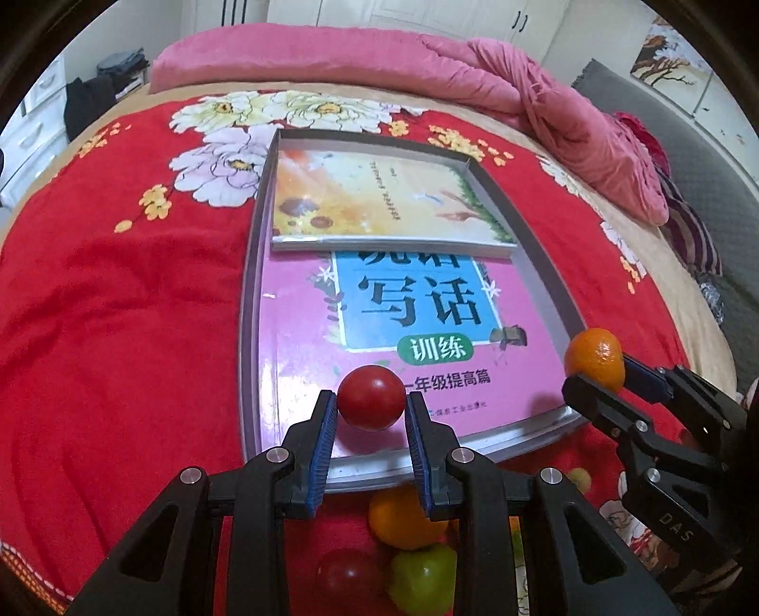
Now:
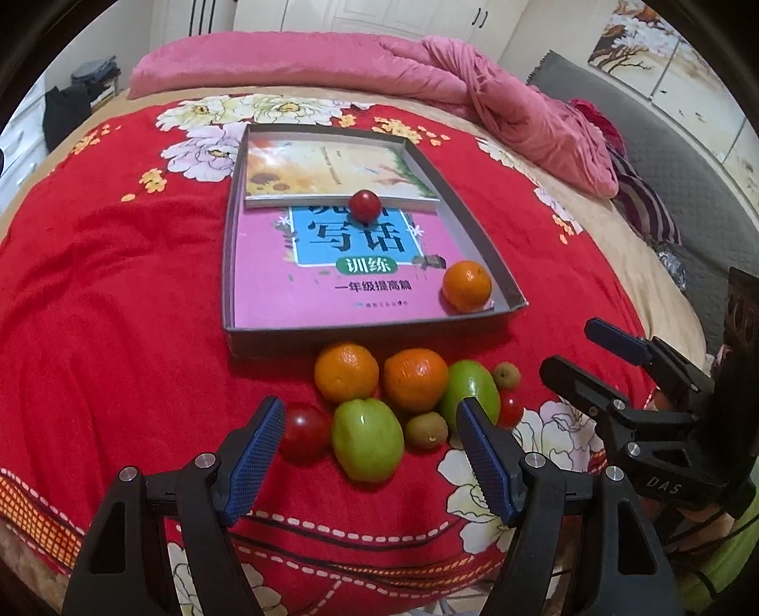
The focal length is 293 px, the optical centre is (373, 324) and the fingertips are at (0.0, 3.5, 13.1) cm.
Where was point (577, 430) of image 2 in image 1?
[625, 526]
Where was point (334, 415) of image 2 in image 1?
[391, 564]
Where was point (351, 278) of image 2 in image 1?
[418, 371]
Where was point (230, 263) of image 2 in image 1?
[251, 340]
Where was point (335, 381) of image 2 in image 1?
[395, 529]
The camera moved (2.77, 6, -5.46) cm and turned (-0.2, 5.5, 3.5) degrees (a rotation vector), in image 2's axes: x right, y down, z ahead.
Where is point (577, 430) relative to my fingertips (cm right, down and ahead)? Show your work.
Match in image 1: (625, 526)
Lens distortion: too large to triangulate
Depth ≈ 20.4 cm
Right of the camera ≈ 18.3 cm
Down from the camera ≈ 9.5 cm
Offset = (right, down, depth) − fingertips = (18.3, 9.5, 20.4) − (0.0, 3.5, 13.1) = (18.3, 6.0, 7.3) cm
Is that point where the fingertips would close? no
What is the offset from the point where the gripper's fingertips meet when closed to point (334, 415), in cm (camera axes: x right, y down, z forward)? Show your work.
Match in image 1: (391, 564)
Lens distortion: too large to triangulate
Depth ≈ 15.7 cm
Right of the camera ≈ -2.2 cm
Down from the camera ≈ 5.1 cm
Offset = (right, down, depth) − fingertips = (-2.2, 5.1, 15.7) − (0.0, 3.5, 13.1) = (-2.2, 1.6, 2.6) cm
Is that point where the fingertips would close? no
